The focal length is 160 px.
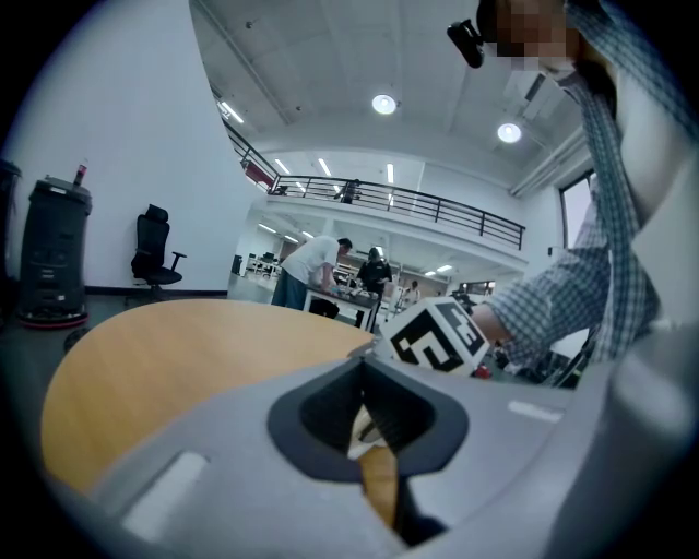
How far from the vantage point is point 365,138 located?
3192mm

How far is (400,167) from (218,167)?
3860 millimetres

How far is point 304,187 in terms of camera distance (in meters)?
3.90

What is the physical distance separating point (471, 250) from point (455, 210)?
38.27 inches

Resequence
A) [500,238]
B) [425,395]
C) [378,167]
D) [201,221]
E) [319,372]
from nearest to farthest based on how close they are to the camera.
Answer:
[425,395] < [319,372] < [201,221] < [500,238] < [378,167]

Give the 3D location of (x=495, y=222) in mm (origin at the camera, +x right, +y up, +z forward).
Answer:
(3282, 1262, 2965)

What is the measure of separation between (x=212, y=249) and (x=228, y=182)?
42.96 inches

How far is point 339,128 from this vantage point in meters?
3.21

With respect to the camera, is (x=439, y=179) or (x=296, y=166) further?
(x=296, y=166)

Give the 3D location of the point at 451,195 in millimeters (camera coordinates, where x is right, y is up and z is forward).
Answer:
(2305, 1883, 3247)

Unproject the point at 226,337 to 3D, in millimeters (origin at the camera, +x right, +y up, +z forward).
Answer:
(-346, -168, 376)

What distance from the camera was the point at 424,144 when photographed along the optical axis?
294.5 cm

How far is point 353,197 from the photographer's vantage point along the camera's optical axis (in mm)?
3743

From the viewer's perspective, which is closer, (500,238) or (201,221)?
(201,221)

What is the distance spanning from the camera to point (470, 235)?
120.25 inches

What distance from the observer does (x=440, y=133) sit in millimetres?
2756

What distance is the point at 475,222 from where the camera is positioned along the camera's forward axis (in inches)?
122.67

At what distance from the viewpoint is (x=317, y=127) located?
3296 millimetres

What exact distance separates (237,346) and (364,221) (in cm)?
355.0

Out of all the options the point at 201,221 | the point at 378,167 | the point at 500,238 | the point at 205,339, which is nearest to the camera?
the point at 205,339

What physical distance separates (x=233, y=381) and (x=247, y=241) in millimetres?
4294

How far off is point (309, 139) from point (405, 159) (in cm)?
250.3

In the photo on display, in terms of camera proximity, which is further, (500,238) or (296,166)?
(296,166)
